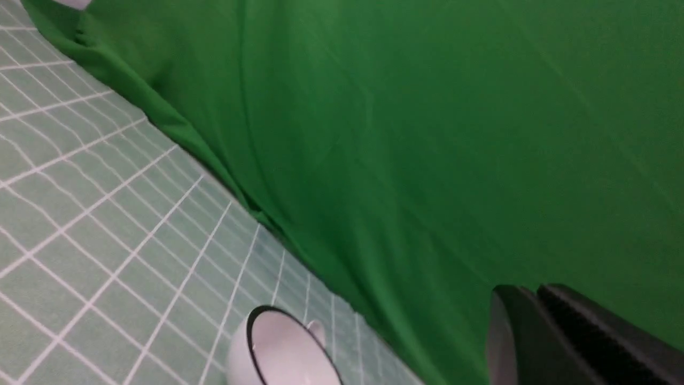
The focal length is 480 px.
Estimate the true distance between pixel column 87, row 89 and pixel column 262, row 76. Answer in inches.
Straight line: 7.9 inches.
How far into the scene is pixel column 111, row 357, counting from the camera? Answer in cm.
It's about 29.0 centimeters away.
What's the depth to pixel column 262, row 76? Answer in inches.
Maybe 24.2 inches.
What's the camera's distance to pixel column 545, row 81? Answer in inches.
Pixel column 545, row 81 sits about 20.9 inches away.
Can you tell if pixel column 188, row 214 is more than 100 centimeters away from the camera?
no
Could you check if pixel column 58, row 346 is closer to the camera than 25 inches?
yes
